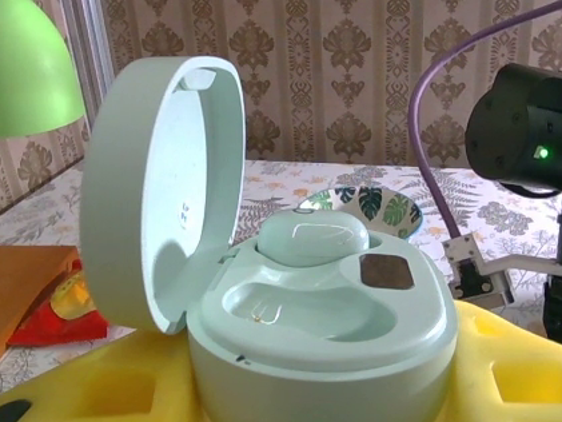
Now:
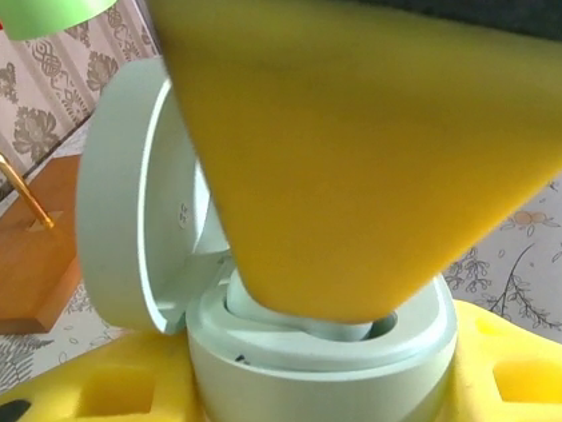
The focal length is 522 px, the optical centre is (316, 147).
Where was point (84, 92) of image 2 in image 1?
[13, 180]
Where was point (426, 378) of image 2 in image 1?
moved
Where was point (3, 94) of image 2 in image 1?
out of view
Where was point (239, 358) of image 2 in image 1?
moved
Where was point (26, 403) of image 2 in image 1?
on the gripper
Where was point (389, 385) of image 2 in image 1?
moved
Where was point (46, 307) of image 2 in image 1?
out of view
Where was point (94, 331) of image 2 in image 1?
out of view
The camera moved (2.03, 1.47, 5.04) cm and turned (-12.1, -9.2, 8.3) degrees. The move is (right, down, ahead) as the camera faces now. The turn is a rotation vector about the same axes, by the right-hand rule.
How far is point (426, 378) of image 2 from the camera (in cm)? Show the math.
In image 1: it moved, so can't triangulate
Depth by eye ≈ 6.4 cm
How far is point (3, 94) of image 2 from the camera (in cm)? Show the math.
In image 1: out of view, so can't triangulate
Depth by eye ≈ 57.5 cm
